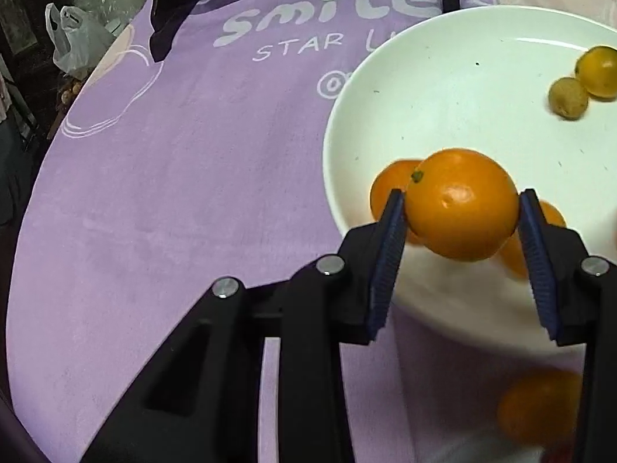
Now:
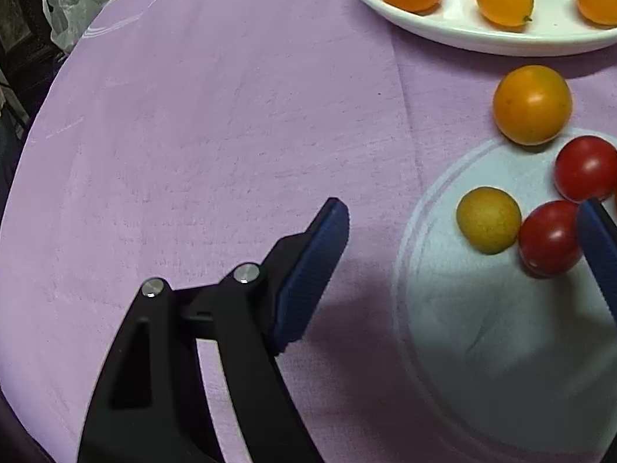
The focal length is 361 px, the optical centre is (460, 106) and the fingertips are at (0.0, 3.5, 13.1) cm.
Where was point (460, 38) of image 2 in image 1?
[470, 339]
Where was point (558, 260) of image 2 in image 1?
out of view
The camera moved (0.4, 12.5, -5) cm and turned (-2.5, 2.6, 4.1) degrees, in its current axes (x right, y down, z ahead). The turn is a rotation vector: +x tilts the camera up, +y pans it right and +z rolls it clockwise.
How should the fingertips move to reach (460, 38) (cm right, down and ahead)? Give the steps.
In image 1: (470, 339)
Lens distortion: too large to triangulate
Depth by eye ≈ 18.5 cm
Right of the camera = (x - centre x) · depth / focal length = (460 - 460) · 18.5 / 361 = 0.0 cm
Down from the camera = (y - centre y) · depth / focal length = (38 - 106) · 18.5 / 361 = -3.5 cm
From the fingertips = (right, down, depth) - fingertips = (0.0, -3.5, 18.5) - (0.0, 3.5, 13.1) = (0.0, -7.0, 5.4) cm
Between the fingers? no
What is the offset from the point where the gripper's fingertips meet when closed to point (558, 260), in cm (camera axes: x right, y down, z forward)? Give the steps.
In image 1: out of view, so can't triangulate
Depth by eye ≈ 12.1 cm
Right of the camera ≈ 3.6 cm
Down from the camera ≈ 5.7 cm
From the fingertips = (right, down, depth) - fingertips = (3.6, 5.7, 12.1) - (0.0, 3.5, 13.1) = (3.6, 2.2, -1.0) cm
Between the fingers? no
